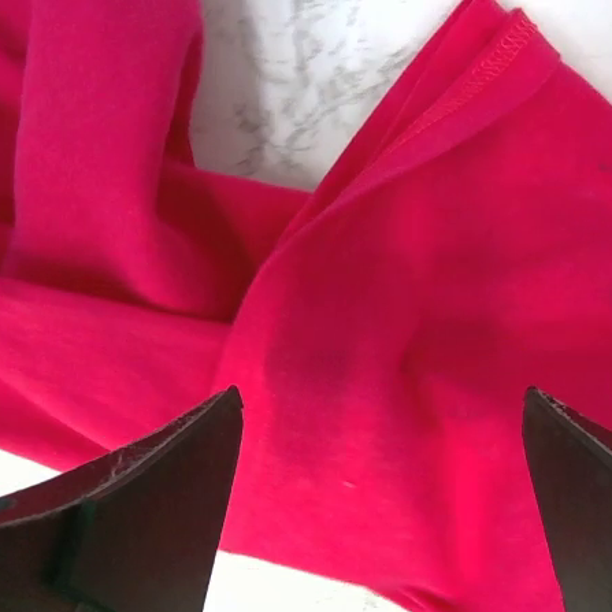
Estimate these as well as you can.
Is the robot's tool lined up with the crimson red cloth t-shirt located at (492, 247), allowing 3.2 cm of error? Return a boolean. False
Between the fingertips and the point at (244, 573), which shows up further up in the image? The fingertips
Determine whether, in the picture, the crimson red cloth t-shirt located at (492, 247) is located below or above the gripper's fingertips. Above
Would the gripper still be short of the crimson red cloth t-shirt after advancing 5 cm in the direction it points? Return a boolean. True
